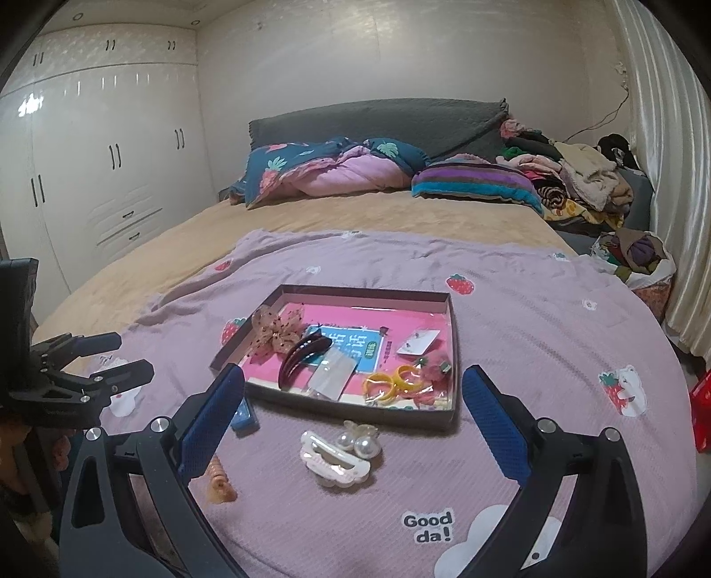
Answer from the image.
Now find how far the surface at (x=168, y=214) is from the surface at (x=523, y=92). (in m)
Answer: 3.28 m
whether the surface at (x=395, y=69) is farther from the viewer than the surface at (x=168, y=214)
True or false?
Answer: False
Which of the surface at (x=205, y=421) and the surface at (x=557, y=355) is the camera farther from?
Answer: The surface at (x=557, y=355)
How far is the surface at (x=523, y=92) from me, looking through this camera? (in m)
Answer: 1.37 m
